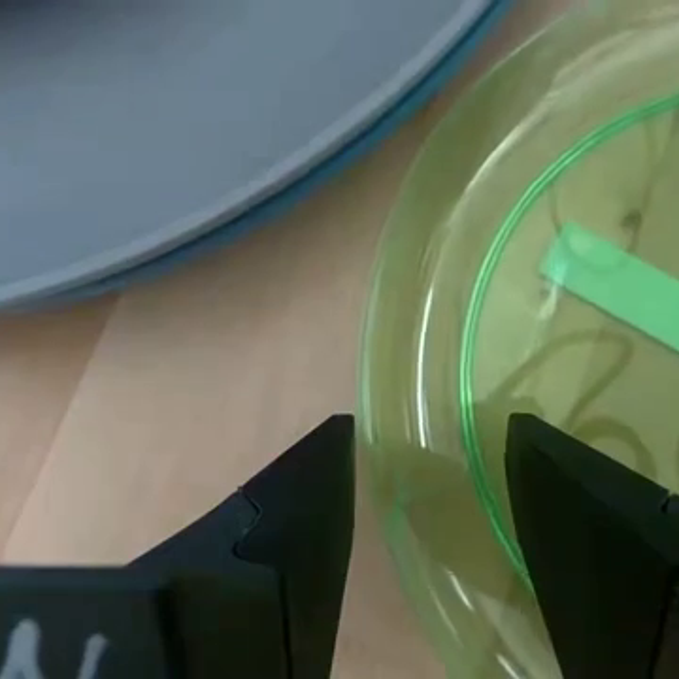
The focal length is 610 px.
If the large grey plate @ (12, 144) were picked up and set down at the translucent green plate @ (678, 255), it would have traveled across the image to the right.
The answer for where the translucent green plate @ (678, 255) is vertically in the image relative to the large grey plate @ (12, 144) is down.
